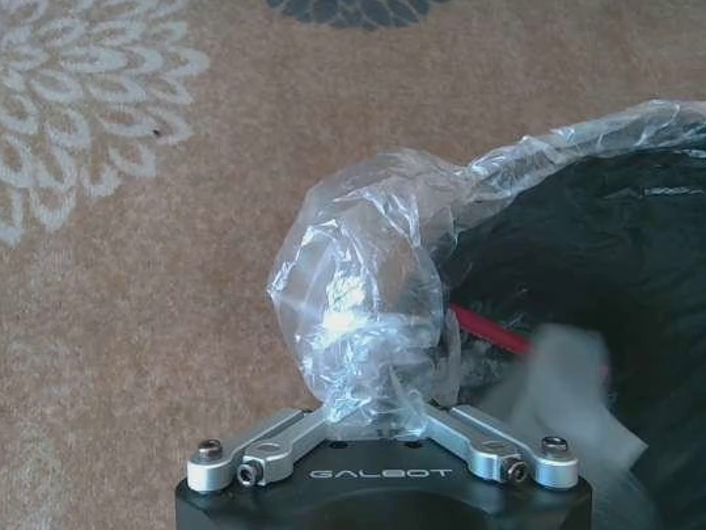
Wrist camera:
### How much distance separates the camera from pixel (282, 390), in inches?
17.9 in

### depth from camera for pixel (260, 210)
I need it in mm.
520 mm

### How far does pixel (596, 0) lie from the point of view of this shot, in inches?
30.4 in

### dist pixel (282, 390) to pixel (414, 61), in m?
0.436 m

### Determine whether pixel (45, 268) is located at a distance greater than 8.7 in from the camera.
Yes

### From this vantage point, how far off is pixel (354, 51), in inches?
25.0 in

